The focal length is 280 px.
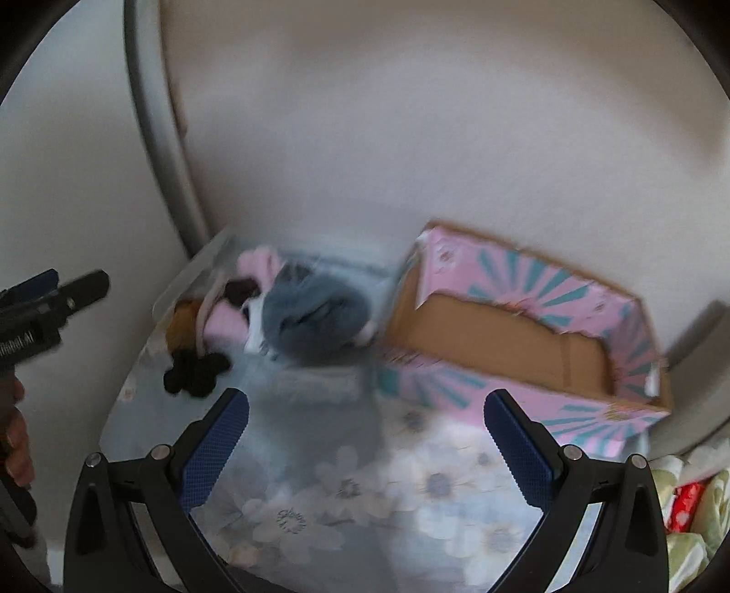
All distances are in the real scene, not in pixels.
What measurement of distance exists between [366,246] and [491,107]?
23.6 cm

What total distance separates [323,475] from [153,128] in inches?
19.65

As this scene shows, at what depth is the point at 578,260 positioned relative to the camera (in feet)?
0.85

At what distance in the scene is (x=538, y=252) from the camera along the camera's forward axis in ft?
0.91

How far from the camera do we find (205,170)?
33.9 centimetres

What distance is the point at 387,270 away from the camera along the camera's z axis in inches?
15.35

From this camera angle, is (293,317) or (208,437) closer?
(208,437)

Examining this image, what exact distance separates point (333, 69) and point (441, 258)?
243 mm

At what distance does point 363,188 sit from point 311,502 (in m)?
0.34

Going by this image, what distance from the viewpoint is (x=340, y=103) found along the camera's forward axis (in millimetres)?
234

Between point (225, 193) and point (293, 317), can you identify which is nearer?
point (293, 317)

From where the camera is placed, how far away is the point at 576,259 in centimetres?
25.8

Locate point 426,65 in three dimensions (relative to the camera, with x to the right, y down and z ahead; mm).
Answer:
(56, -212, 182)

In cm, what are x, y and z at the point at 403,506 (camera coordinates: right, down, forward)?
(3.5, 18.8, 20.5)

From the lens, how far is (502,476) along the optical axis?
0.696ft

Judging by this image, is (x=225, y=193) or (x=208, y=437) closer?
(x=208, y=437)

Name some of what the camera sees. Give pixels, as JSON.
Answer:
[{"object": "clear plastic bin", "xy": [196, 269]}]

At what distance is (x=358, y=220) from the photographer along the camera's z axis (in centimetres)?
34.2
